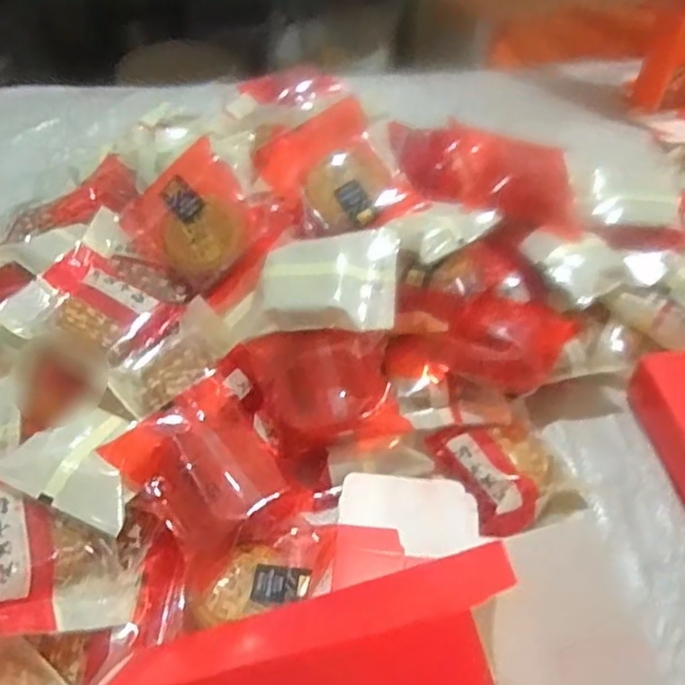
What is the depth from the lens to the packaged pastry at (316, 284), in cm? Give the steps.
Opposite edges: (233, 327), (396, 317)
Real span parallel to the image plane ≈ 13.4 cm
Span in pixels = √((396 − 233)² + (327 − 317)²) = 163 px
Focal length ≈ 670 px
Distance = focal length × real span ÷ span in pixels = 670 × 13.4 ÷ 163 = 55.1 cm
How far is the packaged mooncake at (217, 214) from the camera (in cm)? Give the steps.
Opposite edges: (143, 257), (233, 169)
Real span parallel to the image plane ≈ 10.8 cm
Span in pixels = √((233 − 143)² + (257 − 169)²) = 126 px
Distance = focal length × real span ÷ span in pixels = 670 × 10.8 ÷ 126 = 57.4 cm
